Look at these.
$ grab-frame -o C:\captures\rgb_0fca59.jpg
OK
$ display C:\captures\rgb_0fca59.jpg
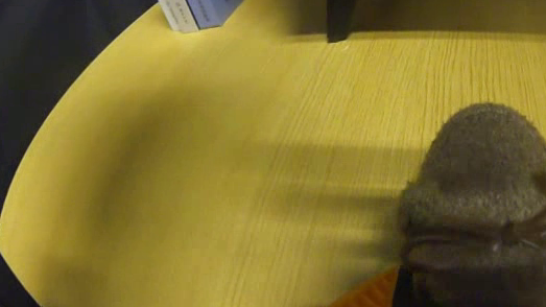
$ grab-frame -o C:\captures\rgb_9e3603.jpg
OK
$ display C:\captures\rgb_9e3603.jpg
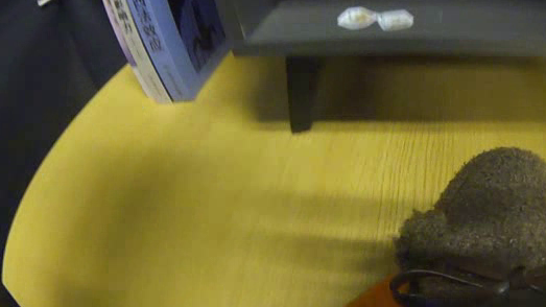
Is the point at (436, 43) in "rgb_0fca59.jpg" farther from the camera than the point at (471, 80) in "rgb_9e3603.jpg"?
No
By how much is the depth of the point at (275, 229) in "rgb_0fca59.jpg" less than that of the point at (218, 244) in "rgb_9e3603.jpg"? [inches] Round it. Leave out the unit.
3
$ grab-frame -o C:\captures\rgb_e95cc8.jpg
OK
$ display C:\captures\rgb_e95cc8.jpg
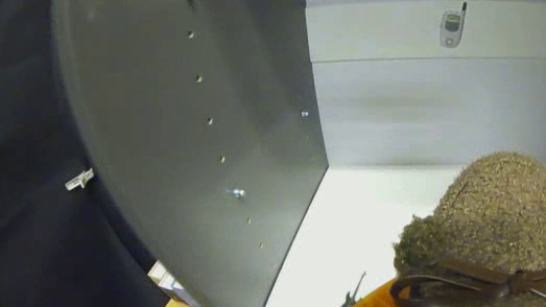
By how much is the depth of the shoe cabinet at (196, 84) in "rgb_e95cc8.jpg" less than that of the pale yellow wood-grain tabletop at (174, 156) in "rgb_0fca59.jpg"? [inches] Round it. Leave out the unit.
3
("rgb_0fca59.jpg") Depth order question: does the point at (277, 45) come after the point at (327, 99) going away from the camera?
Yes
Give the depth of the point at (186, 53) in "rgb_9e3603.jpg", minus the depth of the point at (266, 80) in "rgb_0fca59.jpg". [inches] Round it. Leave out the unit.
5
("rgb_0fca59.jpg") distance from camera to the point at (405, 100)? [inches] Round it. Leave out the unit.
9
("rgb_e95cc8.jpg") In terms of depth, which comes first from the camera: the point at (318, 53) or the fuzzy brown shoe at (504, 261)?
fuzzy brown shoe at (504, 261)
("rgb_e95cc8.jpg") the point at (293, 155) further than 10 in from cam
Yes
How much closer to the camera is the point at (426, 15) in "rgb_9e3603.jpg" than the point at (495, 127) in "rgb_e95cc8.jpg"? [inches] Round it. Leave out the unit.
5
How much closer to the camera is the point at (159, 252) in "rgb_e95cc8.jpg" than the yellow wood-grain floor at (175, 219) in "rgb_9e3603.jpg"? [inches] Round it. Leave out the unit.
6
